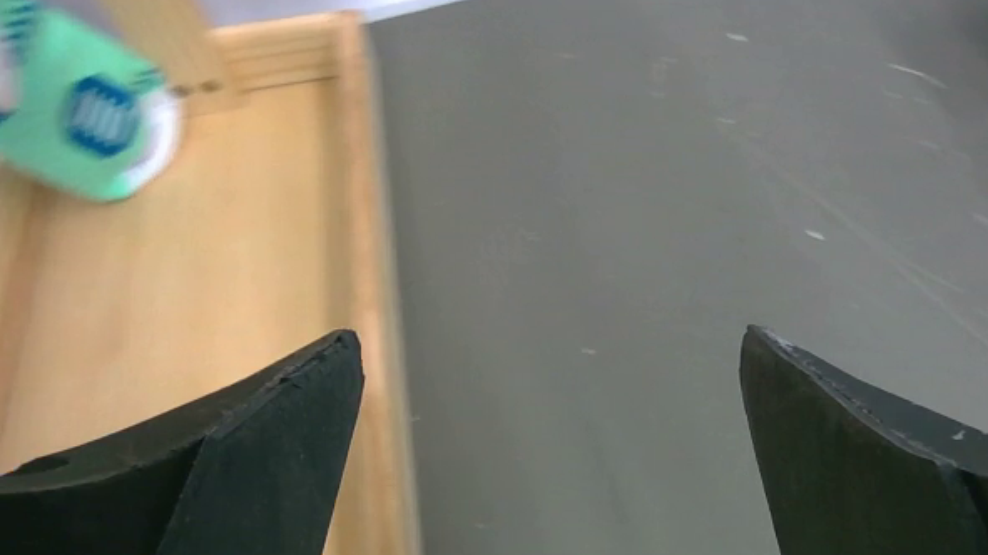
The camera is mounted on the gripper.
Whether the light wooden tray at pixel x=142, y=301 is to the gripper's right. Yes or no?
No
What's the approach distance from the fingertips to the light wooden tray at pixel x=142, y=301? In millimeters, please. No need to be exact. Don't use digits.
One hundred fifty-three millimetres
